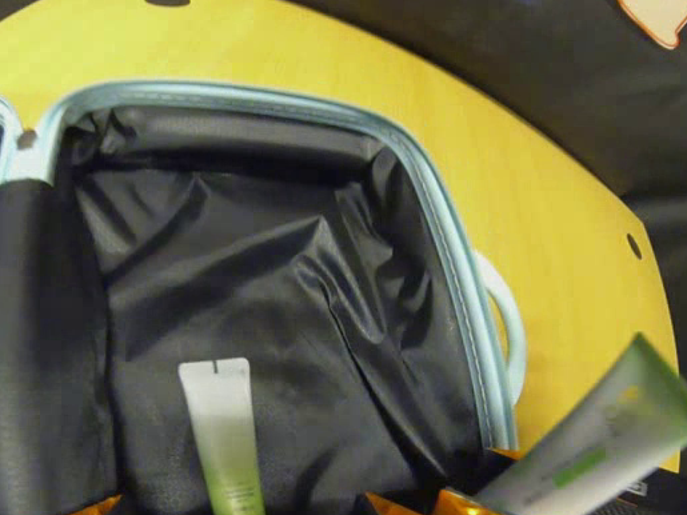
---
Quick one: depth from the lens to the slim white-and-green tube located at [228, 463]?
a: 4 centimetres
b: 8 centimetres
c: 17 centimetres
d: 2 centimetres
c

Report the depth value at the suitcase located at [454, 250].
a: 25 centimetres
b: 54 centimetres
a

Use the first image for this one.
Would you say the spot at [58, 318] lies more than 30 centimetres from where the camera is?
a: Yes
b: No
b

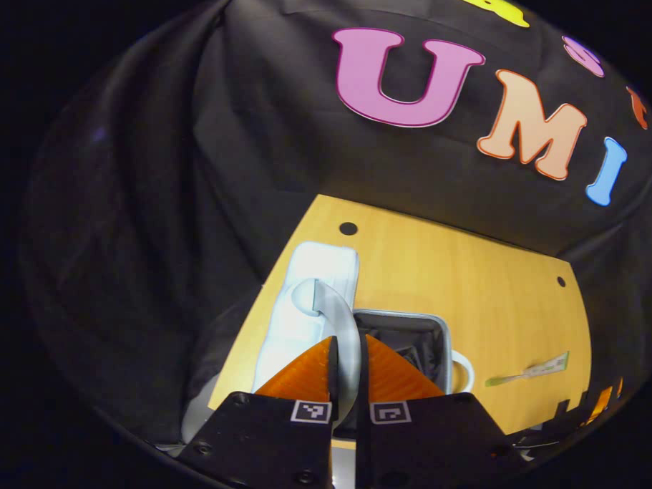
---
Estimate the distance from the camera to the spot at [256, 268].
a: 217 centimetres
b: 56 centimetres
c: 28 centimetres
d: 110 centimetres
d

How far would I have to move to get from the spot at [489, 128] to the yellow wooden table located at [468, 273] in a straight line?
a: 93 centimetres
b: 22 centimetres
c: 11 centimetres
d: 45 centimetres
d

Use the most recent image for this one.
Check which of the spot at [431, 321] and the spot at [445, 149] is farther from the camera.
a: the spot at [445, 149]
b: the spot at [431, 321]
a

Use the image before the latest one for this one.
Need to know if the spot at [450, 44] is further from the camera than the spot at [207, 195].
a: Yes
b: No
a

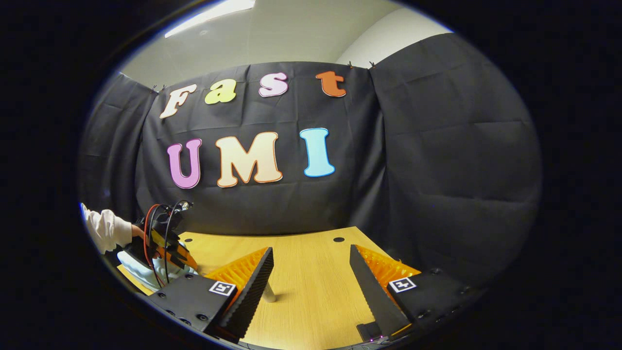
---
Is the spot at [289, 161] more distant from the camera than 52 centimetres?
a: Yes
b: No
a

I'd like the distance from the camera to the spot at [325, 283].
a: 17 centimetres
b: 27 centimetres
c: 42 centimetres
c

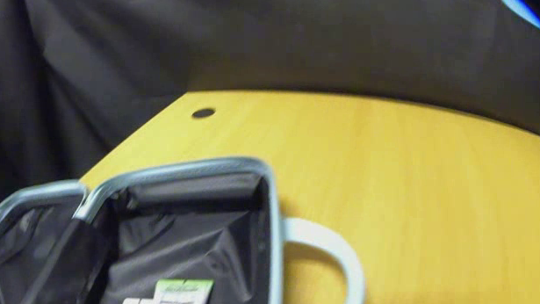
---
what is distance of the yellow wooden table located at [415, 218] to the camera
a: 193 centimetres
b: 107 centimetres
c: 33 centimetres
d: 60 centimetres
c

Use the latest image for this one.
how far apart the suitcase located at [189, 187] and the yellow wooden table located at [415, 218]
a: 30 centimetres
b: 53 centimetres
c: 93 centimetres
a

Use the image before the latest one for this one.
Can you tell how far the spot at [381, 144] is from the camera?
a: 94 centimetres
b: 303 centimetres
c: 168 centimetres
a

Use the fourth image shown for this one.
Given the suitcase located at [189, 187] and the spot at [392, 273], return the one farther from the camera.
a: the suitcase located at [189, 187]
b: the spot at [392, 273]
a

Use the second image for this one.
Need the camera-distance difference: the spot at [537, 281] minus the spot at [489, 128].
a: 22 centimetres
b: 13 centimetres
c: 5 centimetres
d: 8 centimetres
b

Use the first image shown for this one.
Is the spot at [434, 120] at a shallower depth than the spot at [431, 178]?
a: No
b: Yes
a

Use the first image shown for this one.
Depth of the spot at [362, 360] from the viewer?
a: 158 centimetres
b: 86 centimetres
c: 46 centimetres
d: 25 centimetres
d

